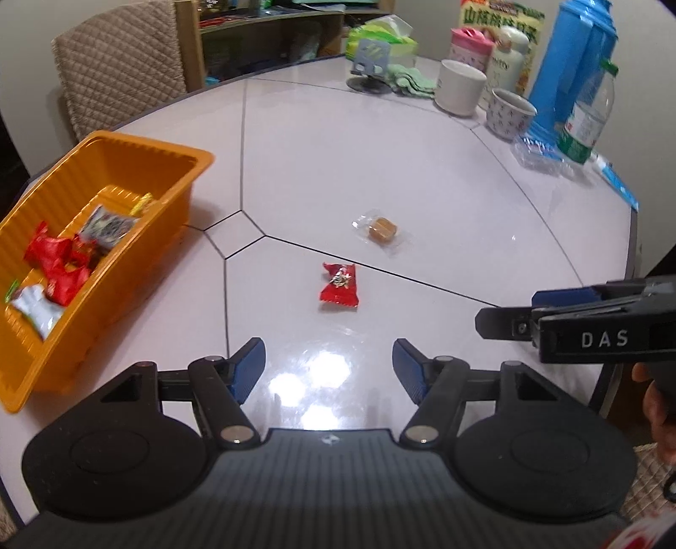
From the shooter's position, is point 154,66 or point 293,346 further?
point 154,66

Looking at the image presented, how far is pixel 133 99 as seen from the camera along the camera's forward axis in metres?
0.808

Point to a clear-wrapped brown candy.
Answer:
(381, 228)

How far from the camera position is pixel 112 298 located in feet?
0.697

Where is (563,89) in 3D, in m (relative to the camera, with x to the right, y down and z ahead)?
(0.405, -0.310, 0.369)

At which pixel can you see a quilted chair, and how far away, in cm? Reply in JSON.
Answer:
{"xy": [118, 63], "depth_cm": 68.9}

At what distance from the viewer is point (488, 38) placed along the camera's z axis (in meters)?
0.494

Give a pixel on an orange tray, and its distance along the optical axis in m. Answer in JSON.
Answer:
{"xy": [127, 270], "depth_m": 0.219}

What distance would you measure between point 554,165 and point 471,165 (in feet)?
0.572

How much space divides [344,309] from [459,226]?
0.164 metres

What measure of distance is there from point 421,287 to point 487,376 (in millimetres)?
188

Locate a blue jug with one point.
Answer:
(568, 63)

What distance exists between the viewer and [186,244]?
28.0 cm

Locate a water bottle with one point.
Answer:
[585,118]

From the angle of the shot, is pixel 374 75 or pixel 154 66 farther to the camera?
pixel 154 66

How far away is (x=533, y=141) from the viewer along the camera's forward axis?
412mm

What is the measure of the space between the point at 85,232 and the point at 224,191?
16.1 cm

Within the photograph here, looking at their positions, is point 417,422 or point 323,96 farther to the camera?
point 323,96

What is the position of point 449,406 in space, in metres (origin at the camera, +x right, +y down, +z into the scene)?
(0.030, 0.035, 0.070)

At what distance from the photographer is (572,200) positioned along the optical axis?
0.383 m

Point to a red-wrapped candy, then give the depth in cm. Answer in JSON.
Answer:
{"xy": [339, 284], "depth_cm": 24.4}

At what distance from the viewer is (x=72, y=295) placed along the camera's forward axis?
210 mm

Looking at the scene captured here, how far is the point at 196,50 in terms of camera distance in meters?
0.736
